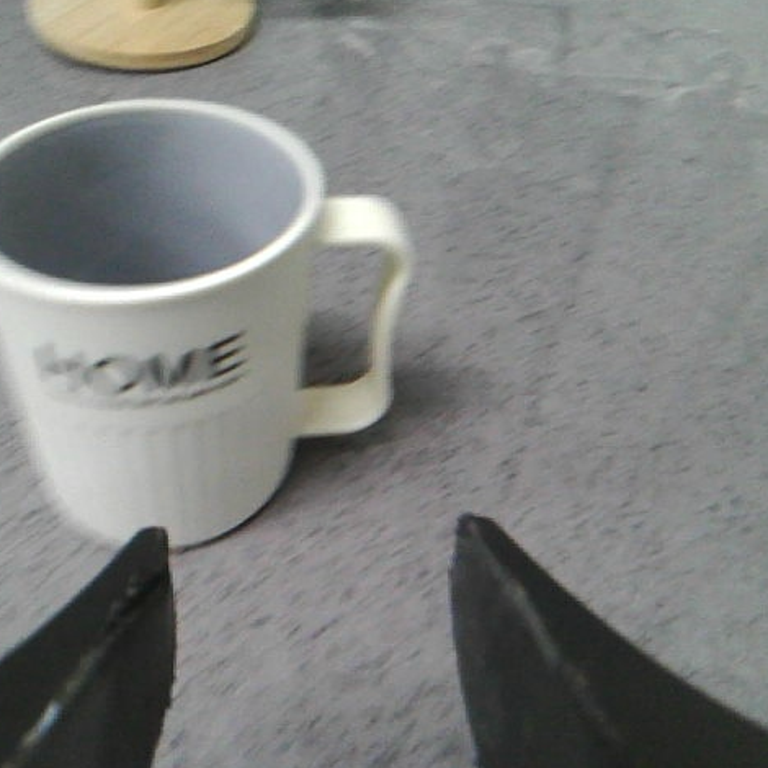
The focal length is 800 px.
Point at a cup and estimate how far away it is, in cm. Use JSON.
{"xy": [136, 239], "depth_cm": 23.5}
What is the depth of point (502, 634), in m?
0.090
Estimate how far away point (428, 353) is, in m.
0.290
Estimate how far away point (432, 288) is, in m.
0.317
